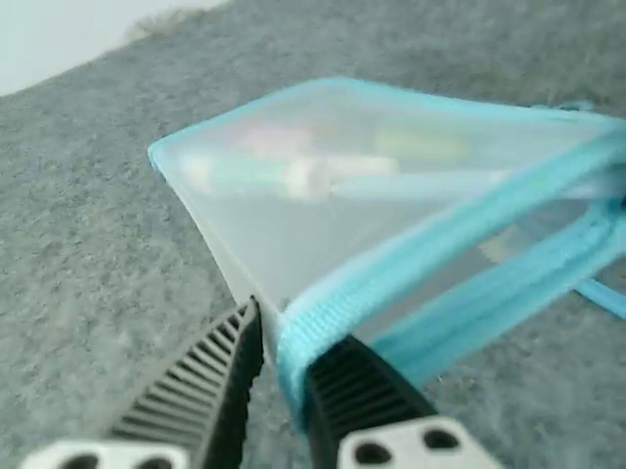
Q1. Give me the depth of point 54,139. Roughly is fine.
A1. 31 cm

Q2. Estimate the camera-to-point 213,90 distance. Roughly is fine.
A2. 31 cm

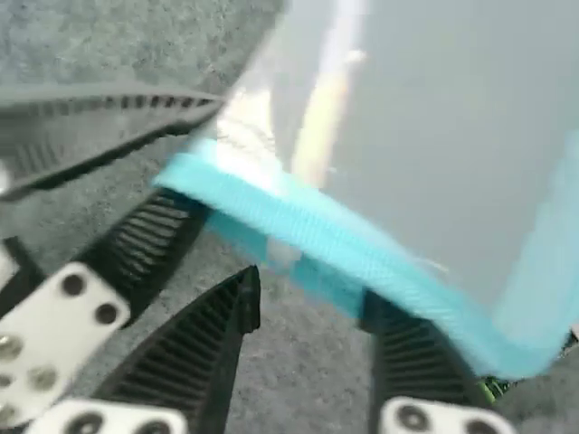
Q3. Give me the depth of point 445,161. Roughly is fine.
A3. 21 cm

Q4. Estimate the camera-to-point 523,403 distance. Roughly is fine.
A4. 25 cm

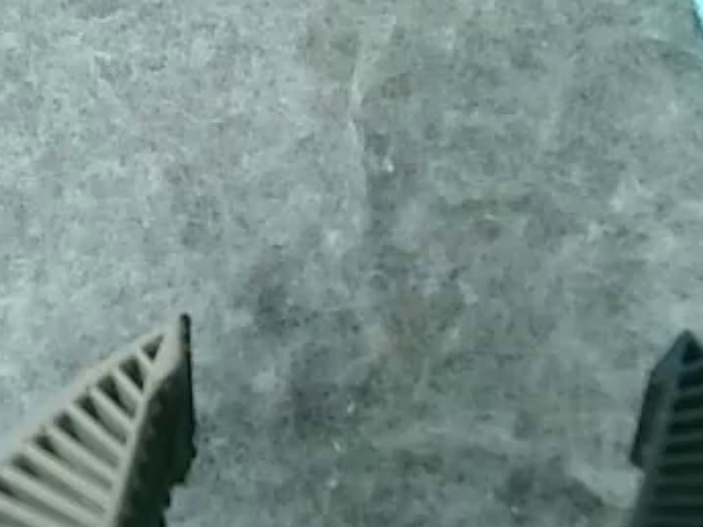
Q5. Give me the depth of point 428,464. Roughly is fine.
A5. 14 cm

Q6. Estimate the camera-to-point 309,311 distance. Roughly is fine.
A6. 14 cm

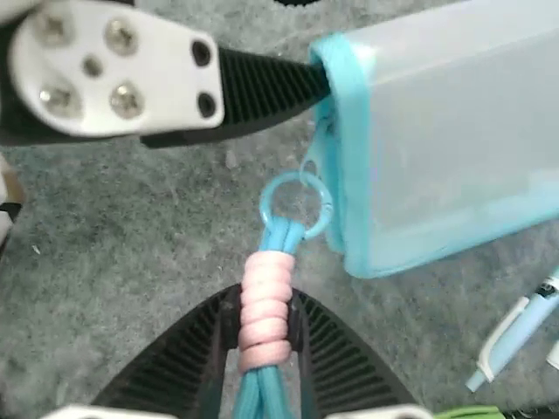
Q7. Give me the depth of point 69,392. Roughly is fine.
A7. 20 cm

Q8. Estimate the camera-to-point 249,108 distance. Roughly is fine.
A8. 11 cm

